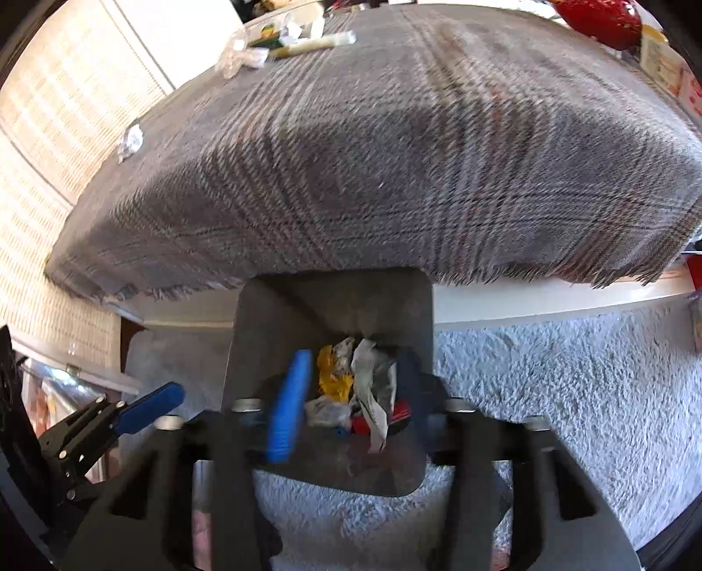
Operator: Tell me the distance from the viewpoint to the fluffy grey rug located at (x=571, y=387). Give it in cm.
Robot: About 31.8 cm
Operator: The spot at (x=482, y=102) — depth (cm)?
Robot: About 8.5 cm
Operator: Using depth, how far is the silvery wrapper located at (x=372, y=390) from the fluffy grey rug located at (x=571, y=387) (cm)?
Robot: About 38.4 cm
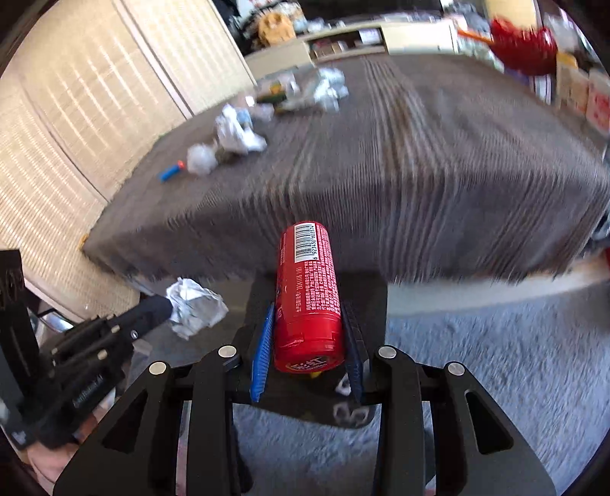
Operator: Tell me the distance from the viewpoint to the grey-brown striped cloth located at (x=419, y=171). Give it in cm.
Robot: About 15.0 cm
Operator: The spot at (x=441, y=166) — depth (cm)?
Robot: About 14.5 cm
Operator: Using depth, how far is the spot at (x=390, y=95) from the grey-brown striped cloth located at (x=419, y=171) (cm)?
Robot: About 17.0 cm
